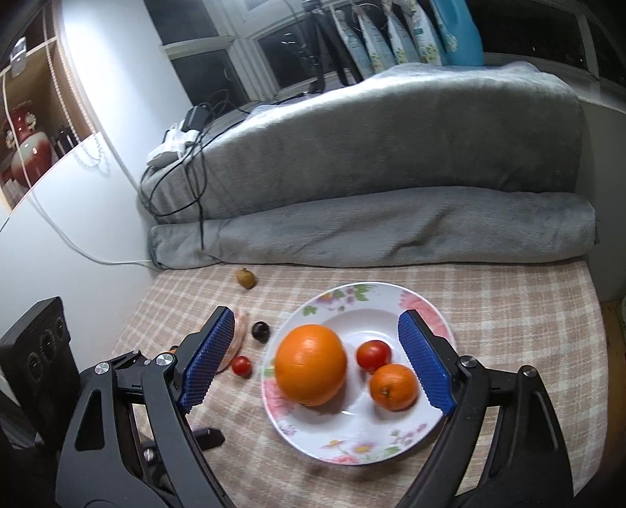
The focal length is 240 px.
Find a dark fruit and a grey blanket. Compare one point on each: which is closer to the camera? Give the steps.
Dark fruit: pixel (261, 332), depth ≈ 27.2 cm
Grey blanket: pixel (435, 224), depth ≈ 24.6 cm
Compare the depths: 24.6 < 27.2
Closer to the camera: grey blanket
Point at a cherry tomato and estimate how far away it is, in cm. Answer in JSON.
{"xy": [372, 353], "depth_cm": 18.9}
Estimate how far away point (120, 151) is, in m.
0.415
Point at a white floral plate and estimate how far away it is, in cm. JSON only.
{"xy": [348, 429], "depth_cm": 16.0}
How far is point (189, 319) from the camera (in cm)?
35.5
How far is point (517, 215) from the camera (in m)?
0.193
